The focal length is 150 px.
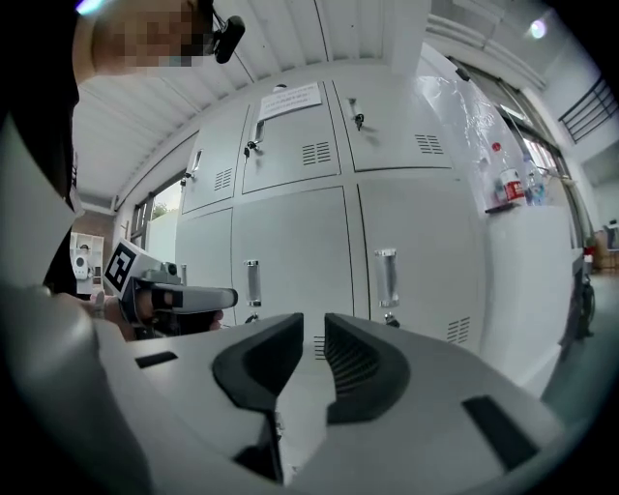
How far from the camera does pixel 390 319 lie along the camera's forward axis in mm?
242

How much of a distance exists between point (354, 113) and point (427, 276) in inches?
17.60

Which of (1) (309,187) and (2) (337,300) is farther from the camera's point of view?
(1) (309,187)

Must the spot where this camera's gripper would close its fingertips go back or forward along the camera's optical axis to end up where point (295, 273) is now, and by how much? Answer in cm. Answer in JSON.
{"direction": "forward", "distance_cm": 19.6}

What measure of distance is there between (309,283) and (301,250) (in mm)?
71

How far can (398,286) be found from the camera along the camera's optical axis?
252 mm

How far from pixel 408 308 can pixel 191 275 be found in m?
0.577

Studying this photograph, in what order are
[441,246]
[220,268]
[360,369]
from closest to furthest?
1. [360,369]
2. [441,246]
3. [220,268]

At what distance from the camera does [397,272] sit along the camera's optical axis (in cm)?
25.5

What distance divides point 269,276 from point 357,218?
22.6cm

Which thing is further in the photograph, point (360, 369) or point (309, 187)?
point (309, 187)

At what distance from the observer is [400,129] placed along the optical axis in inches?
11.28

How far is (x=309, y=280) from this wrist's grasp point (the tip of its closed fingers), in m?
0.190

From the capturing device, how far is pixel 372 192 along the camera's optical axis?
286 millimetres

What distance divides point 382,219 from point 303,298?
0.227 metres

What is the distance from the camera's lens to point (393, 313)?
9.75 inches

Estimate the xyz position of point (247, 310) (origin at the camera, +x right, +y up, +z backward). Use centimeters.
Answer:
(-15.6, -16.0, -31.8)

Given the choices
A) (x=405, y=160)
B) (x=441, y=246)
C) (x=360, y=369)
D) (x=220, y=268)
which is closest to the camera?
(x=360, y=369)

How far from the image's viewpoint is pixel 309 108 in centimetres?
35.3

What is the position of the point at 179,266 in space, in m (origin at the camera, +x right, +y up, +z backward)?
(-0.449, -0.075, -0.395)

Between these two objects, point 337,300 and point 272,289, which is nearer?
point 337,300

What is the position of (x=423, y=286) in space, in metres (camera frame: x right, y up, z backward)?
(0.219, -0.084, -0.243)

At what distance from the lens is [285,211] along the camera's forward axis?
1.066 feet

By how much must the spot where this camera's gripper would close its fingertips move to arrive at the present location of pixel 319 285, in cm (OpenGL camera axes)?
(2.3, -3.1, -18.3)

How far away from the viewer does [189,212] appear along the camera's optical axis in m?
0.411

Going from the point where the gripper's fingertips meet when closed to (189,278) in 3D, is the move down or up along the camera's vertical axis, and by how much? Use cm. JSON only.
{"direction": "down", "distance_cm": 5.7}

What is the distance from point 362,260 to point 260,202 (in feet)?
0.887
